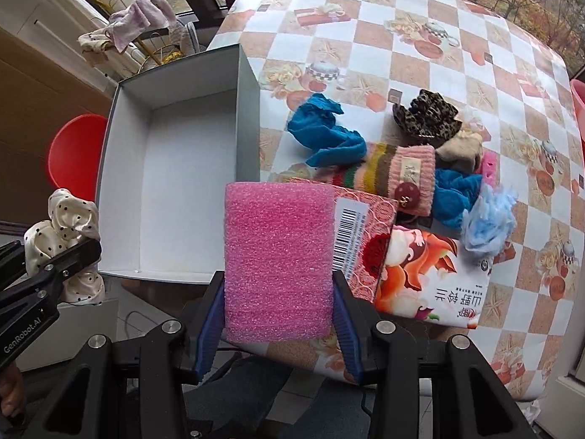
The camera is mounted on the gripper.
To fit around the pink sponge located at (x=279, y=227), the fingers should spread 4.4 cm.
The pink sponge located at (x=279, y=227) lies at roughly 10.4 cm from the camera.
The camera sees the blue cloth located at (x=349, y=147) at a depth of 26.9 cm.
